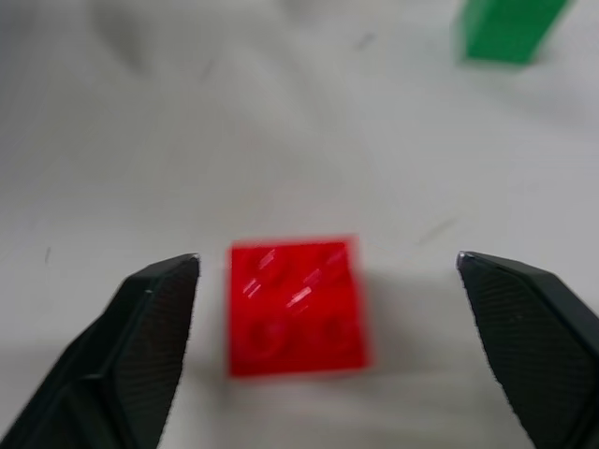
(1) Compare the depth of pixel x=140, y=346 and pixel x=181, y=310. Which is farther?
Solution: Pixel x=181, y=310
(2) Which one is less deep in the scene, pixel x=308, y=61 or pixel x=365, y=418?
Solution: Pixel x=365, y=418
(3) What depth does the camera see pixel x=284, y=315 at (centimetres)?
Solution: 8.5 centimetres
